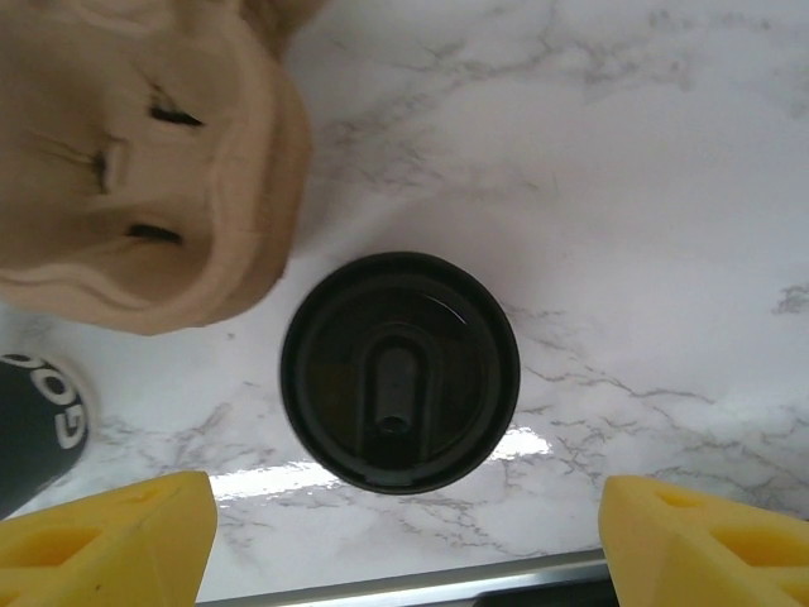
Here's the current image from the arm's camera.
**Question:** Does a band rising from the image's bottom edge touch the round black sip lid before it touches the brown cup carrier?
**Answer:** Yes.

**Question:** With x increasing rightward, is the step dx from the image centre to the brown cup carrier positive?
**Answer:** No.

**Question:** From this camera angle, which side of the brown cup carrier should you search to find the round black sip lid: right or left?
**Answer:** Right.

